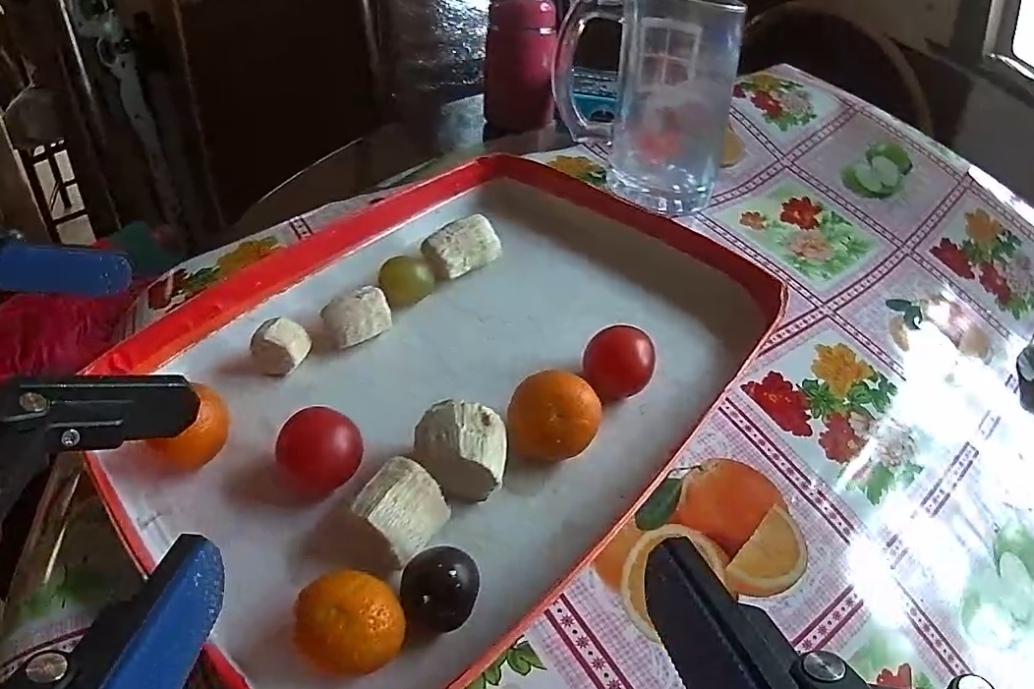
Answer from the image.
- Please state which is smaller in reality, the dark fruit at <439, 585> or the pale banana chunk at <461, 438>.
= dark fruit
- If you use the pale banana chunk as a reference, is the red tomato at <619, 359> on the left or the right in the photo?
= right
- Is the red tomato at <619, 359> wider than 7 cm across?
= no
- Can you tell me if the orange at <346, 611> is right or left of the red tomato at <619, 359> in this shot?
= left
